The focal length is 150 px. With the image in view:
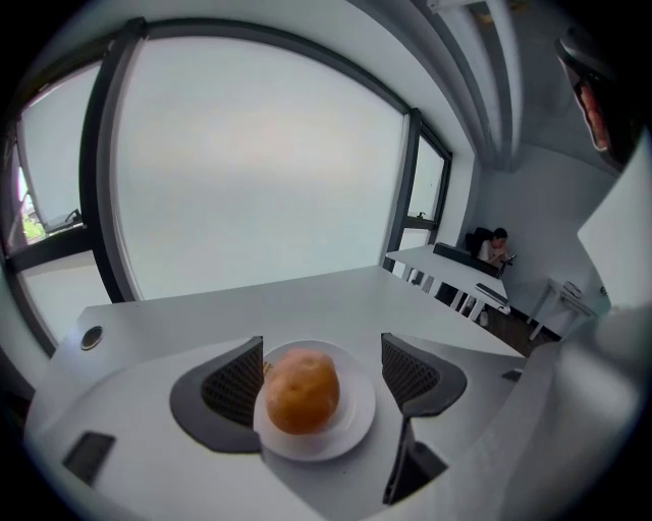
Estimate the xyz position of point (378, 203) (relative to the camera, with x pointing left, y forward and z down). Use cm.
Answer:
(-37.0, 101.3, -41.1)

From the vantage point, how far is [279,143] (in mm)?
541

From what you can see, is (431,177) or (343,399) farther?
(431,177)

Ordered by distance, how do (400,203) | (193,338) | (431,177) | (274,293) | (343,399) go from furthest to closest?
(431,177), (400,203), (274,293), (193,338), (343,399)

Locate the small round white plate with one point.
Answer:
(359,412)

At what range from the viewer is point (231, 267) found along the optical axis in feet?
2.109

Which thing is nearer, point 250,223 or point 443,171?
point 250,223

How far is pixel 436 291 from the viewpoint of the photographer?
6.142 feet

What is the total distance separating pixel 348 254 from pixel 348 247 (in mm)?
55

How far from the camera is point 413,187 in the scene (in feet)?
3.629

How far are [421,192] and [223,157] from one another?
58.78 inches

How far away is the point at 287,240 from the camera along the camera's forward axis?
753mm

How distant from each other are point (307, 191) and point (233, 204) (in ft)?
1.112

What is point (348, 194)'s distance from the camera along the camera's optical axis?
0.849 m

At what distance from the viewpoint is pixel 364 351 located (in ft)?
0.801

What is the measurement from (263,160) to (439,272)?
3.048 feet

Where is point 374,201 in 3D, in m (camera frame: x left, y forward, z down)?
(-0.331, 0.987, -0.406)

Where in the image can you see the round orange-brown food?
(303,392)

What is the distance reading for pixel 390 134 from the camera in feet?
2.720
